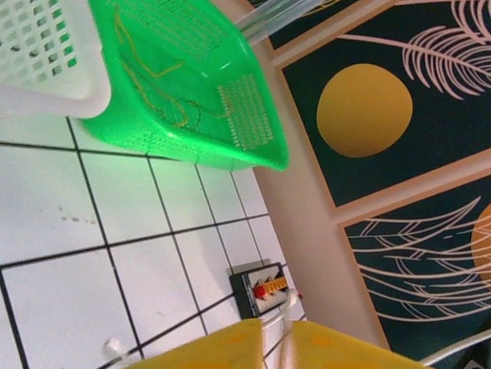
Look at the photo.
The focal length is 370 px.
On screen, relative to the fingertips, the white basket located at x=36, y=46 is higher.
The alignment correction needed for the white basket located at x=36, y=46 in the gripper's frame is 182 mm left and 53 mm up.
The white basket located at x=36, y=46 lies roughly 303 mm from the fingertips.
